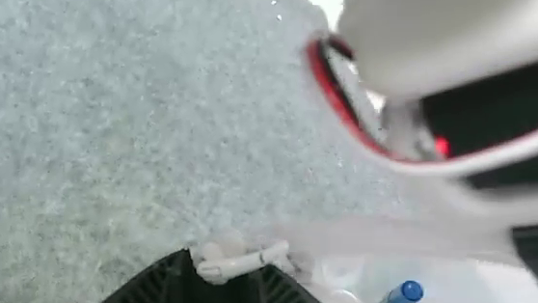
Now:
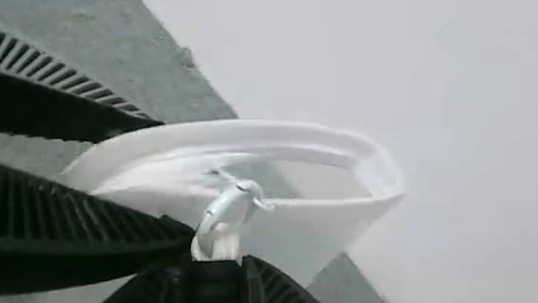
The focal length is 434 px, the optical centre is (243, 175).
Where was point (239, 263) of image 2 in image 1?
moved
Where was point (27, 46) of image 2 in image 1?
moved
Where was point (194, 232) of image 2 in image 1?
moved
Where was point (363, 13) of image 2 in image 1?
out of view
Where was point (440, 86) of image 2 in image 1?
out of view
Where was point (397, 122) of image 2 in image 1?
out of view
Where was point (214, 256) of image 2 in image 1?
moved
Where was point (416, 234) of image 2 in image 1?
out of view
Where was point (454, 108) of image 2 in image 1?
out of view
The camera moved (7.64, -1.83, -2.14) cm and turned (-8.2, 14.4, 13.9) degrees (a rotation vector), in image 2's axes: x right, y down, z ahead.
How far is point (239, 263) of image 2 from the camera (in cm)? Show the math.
Same point in image 1: it moved, so can't triangulate
Depth by eye ≈ 12.6 cm
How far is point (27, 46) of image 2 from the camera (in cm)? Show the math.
Same point in image 1: it moved, so can't triangulate
Depth by eye ≈ 12.7 cm
